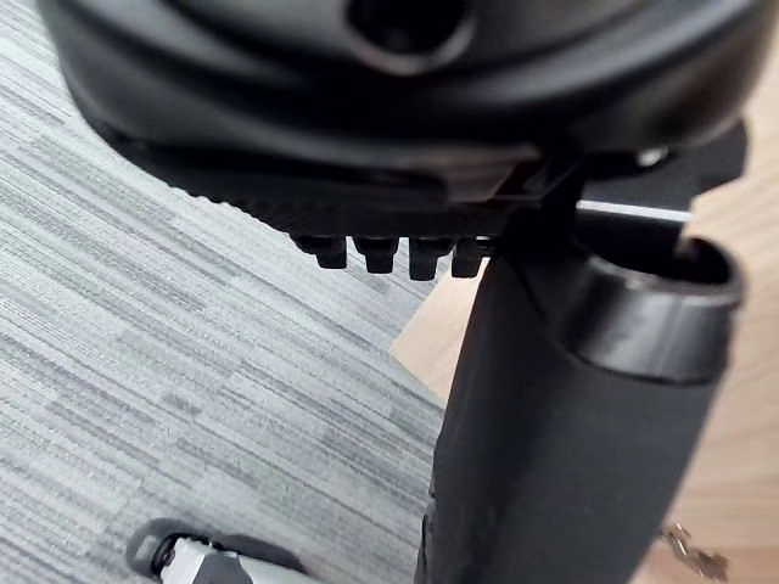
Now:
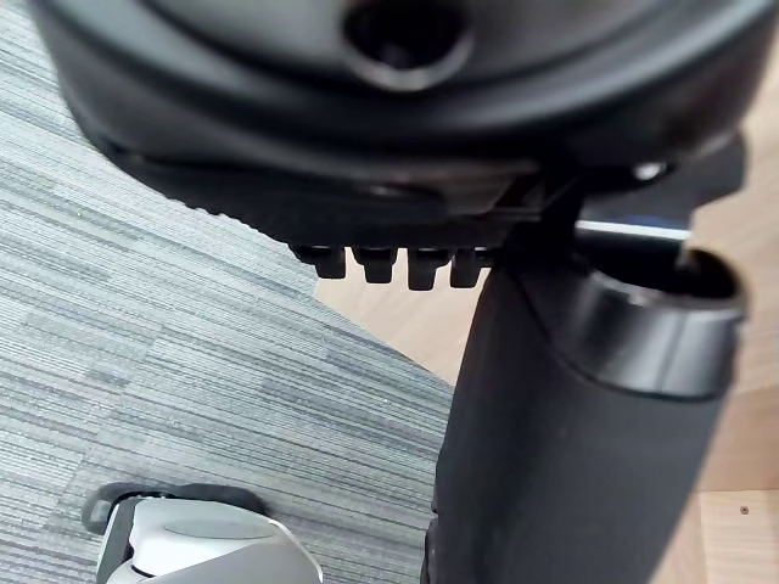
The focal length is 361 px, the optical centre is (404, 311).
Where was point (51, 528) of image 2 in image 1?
[92, 557]
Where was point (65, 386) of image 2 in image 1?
[141, 406]
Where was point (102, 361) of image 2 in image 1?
[181, 387]
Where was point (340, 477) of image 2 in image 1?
[388, 558]
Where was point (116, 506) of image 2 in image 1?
[163, 546]
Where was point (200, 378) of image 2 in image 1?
[266, 419]
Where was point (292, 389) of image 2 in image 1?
[352, 445]
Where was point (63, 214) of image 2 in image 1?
[176, 244]
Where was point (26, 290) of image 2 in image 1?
[127, 307]
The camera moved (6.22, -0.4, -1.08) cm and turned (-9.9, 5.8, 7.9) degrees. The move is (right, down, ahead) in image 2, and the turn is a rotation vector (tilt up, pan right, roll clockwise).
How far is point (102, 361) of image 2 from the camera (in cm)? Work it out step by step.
Match in image 1: (181, 387)
Lens distortion: small
Corrected for the turn = (181, 387) rotated by (9.9, -5.8, -7.9) degrees = (144, 360)
Parallax in x = 144 − 102 = 42 px
Pixels from centre = 144 − 404 = -260 px
Depth = (focal length × move right − pixels from centre × move ahead) ÷ parallax = (361 × 6.22 − (-260) × (-1.08)) ÷ 42 = (2245.42 − 280.8) ÷ 42 = 1964.62 ÷ 42 = 46.8 cm
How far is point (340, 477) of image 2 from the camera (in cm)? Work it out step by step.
Match in image 1: (388, 558)
Lens distortion: small
Corrected for the turn = (388, 558) rotated by (9.9, -5.8, -7.9) degrees = (382, 479)
Parallax in x = 382 − 340 = 42 px
Pixels from centre = 382 − 404 = -22 px
Depth = (focal length × move right − pixels from centre × move ahead) ÷ parallax = (361 × 6.22 − (-22) × (-1.08)) ÷ 42 = (2245.42 − 23.76) ÷ 42 = 2221.66 ÷ 42 = 52.9 cm
